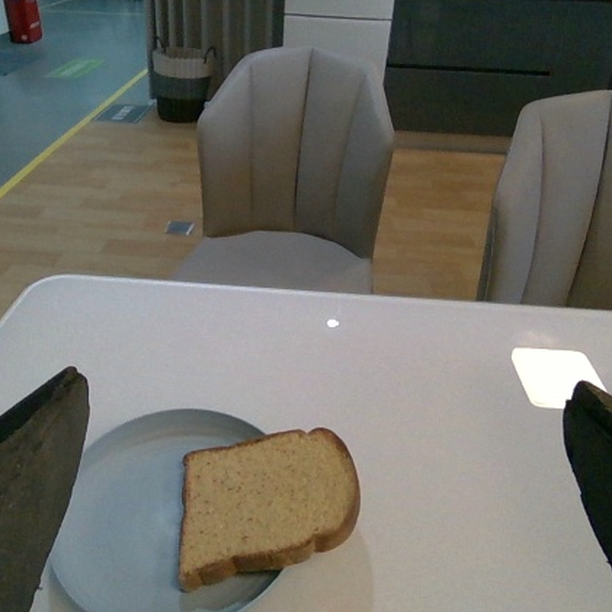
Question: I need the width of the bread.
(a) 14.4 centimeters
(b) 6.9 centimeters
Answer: (a) 14.4 centimeters

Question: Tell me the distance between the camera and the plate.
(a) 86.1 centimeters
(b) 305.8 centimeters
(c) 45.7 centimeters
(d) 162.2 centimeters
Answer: (c) 45.7 centimeters

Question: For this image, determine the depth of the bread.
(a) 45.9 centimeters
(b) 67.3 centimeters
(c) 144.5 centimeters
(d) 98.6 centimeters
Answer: (a) 45.9 centimeters

